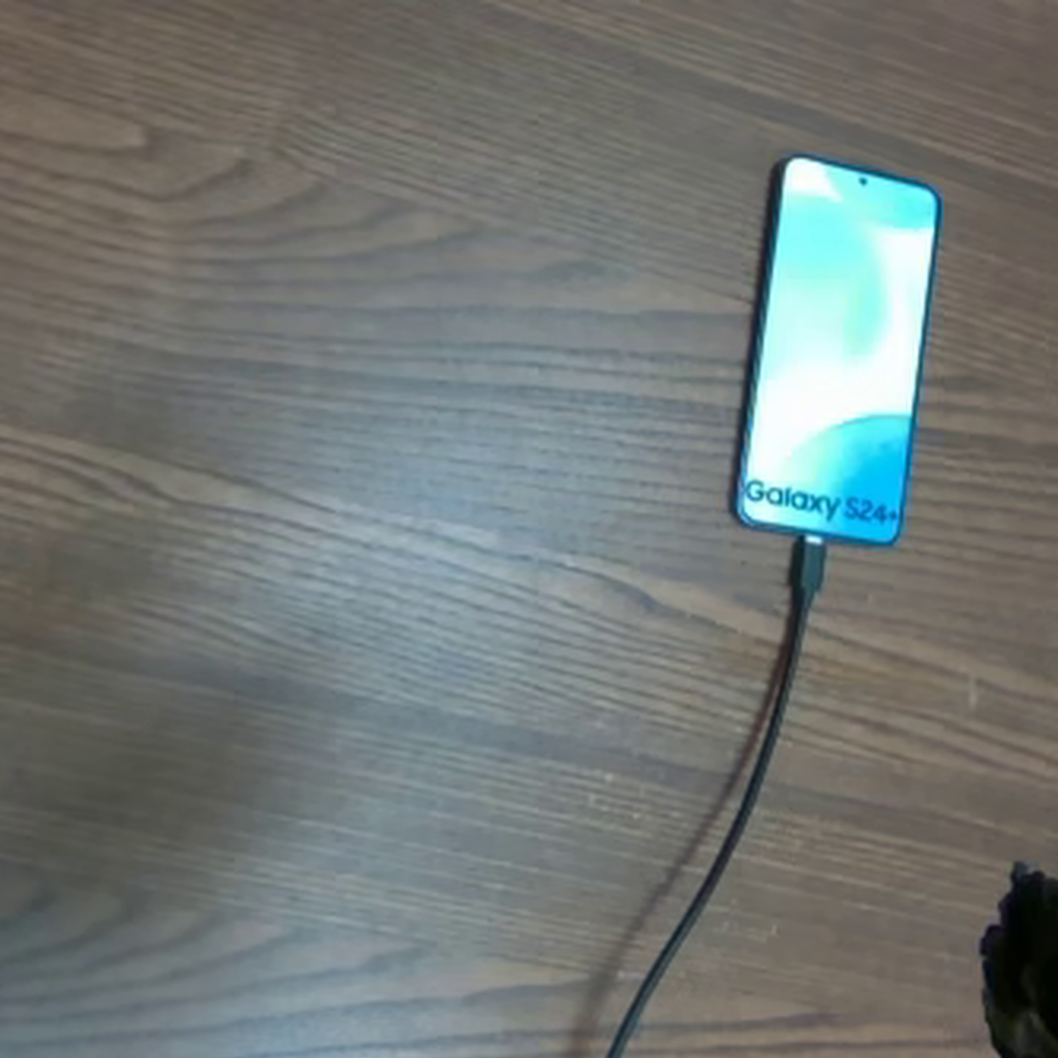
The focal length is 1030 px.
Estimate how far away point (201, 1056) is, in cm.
38.6
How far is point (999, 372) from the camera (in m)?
0.455
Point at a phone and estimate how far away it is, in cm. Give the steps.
Location: (850, 267)
Edges: (816, 533), (860, 168)
Apparent size = sqrt((860 - 816)^2 + (533 - 168)^2) = 368 px
Physical size ≈ 15.6 cm
Depth = focal length * physical size / apparent size = 1030 * 15.6 / 368 = 43.7 cm
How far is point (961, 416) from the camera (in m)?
0.451
